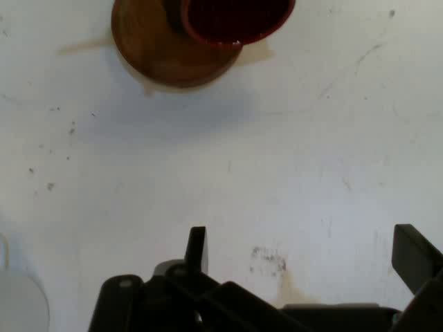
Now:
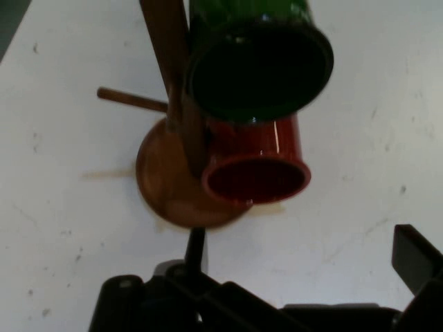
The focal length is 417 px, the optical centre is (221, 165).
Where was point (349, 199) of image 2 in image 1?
[338, 32]
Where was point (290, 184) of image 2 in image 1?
[276, 13]
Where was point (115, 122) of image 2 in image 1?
out of view
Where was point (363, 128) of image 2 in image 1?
out of view
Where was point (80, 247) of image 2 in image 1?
[72, 121]
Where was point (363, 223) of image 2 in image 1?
[354, 52]
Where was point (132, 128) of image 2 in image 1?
out of view
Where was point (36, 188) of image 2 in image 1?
[13, 71]
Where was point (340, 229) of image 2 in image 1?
[331, 63]
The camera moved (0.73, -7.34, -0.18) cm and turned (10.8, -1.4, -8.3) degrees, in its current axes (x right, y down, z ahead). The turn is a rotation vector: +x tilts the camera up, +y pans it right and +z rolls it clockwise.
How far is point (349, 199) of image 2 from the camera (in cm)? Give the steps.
Same point in image 1: (338, 32)
Lens distortion: small
Corrected for the turn = (338, 32) rotated by (-10.8, 1.4, 8.3) degrees = (356, 132)
Shift in y = 132 − 199 = -67 px
Pixels from centre = 132 − 165 = -33 px
Depth = (focal length × move down − pixels from centre × move ahead) ÷ shift = (417 × (-7.34) − (-33) × (-0.18)) ÷ (-67) = (-3060.78 − 5.94) ÷ (-67) = -3066.72 ÷ (-67) = 45.8 cm
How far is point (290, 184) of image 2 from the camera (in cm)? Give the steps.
Same point in image 1: (276, 13)
Lens distortion: small
Corrected for the turn = (276, 13) rotated by (-10.8, 1.4, 8.3) degrees = (299, 106)
Shift in y = 106 − 184 = -78 px
Pixels from centre = 106 − 165 = -59 px
Depth = (focal length × move down − pixels from centre × move ahead) ÷ shift = (417 × (-7.34) − (-59) × (-0.18)) ÷ (-78) = (-3060.78 − 10.62) ÷ (-78) = -3071.4 ÷ (-78) = 39.4 cm
